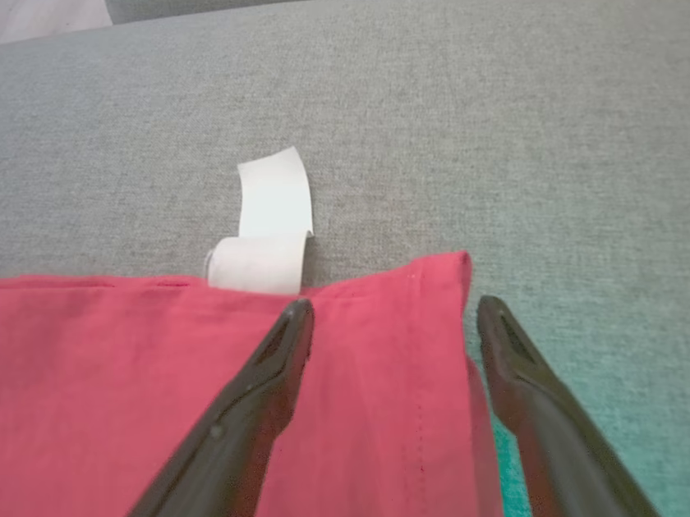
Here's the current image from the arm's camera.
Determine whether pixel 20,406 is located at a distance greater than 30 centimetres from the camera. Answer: no
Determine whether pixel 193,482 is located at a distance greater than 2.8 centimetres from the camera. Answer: yes
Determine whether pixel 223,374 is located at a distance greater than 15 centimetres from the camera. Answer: no
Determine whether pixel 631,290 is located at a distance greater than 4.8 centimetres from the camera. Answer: yes
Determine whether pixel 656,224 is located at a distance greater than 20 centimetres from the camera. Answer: no
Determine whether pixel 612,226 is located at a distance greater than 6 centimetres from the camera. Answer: yes
